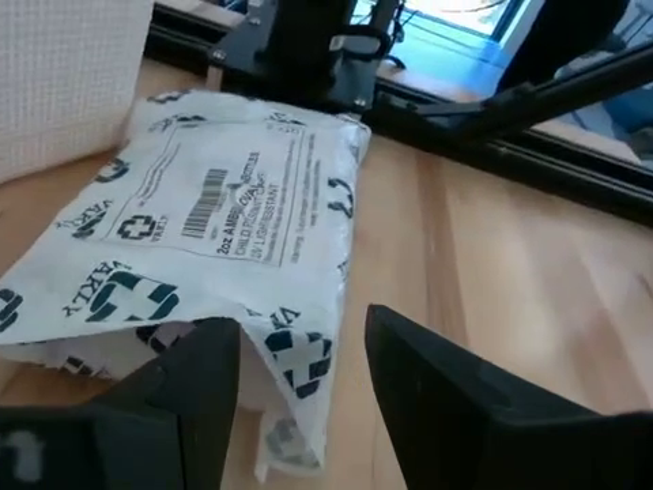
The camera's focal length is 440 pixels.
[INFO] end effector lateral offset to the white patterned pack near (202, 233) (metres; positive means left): 0.032
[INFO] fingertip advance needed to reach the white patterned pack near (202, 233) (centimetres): 4.4
